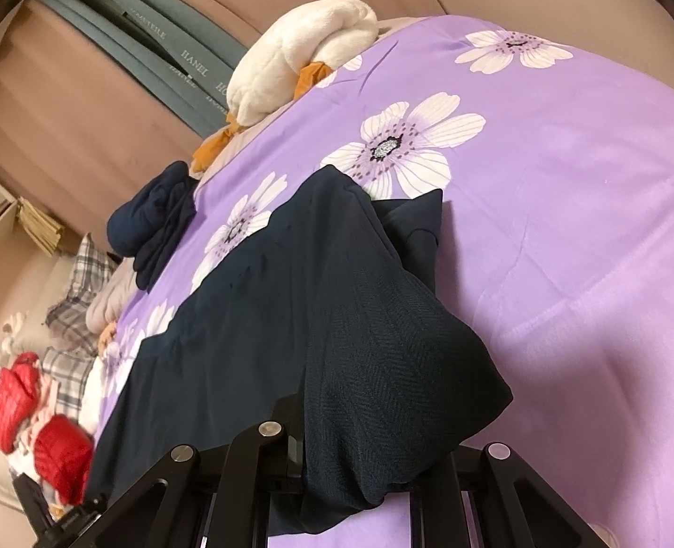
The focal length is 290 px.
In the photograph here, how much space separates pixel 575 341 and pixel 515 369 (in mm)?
35

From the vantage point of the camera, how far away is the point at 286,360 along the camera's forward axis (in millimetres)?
201

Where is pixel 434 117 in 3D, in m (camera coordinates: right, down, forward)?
(0.116, -0.190, 0.300)

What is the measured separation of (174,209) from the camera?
653 mm

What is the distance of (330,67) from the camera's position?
562 millimetres

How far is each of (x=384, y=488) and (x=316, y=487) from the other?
19mm

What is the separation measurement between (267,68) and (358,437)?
78.1 cm

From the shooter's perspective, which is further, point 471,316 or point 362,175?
point 362,175

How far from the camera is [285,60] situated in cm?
55.8

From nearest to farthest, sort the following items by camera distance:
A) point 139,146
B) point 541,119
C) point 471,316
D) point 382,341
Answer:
point 382,341
point 471,316
point 541,119
point 139,146

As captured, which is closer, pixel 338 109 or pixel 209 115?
pixel 338 109

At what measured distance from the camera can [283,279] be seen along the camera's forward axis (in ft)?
0.848

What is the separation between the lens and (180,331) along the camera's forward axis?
1.138 feet

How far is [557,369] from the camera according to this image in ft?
0.343

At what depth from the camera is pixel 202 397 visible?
0.240m

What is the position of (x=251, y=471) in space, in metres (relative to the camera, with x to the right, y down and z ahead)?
(-0.021, 0.048, 0.058)

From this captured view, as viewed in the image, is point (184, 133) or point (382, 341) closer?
point (382, 341)

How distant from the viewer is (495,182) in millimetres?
194

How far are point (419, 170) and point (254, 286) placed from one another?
197mm

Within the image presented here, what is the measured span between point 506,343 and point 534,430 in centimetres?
4.8

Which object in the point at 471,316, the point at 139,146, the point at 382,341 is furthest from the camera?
the point at 139,146

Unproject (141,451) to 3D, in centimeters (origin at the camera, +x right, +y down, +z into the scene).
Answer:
(-25.0, 21.8, 25.6)

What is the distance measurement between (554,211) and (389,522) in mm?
209
